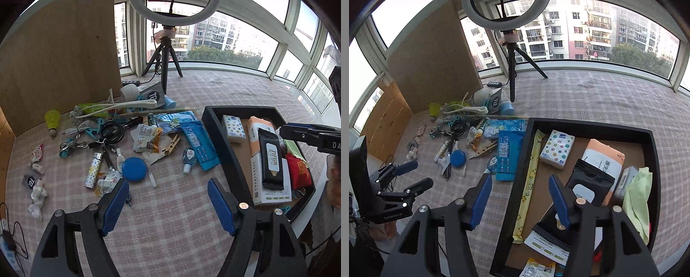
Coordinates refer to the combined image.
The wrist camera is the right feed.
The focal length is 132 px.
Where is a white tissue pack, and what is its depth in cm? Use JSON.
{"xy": [557, 148], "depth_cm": 26.1}
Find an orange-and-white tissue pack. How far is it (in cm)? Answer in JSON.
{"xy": [605, 157], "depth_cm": 20.6}
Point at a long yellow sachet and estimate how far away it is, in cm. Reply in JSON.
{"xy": [529, 187], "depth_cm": 25.2}
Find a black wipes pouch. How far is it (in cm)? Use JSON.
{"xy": [590, 181], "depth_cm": 18.9}
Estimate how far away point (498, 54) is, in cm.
40.7
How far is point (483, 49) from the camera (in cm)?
43.8
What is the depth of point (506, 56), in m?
0.427
